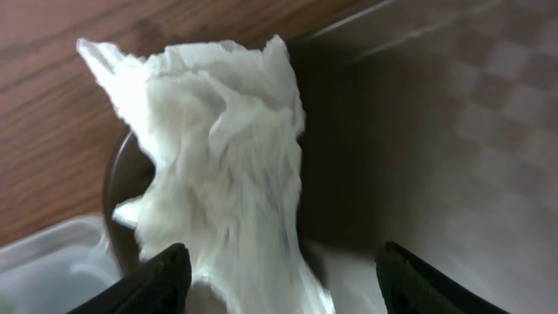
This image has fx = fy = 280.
end effector approach offset of the tissue: 3.0 cm
sideways alignment to the tissue: Left by 2.6 cm
Vertical TCP aim correction toward the tissue (wrist cam): Up
